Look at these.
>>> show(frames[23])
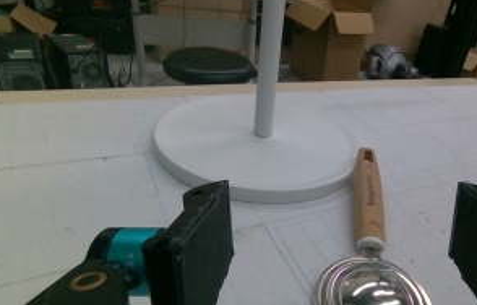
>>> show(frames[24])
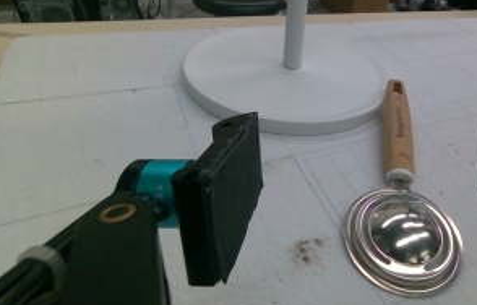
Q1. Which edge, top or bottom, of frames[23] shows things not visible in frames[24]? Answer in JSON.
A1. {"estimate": "top"}

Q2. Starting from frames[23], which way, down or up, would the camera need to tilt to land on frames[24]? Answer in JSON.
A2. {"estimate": "down"}

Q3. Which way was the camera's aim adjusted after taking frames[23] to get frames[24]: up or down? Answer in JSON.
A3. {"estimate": "down"}

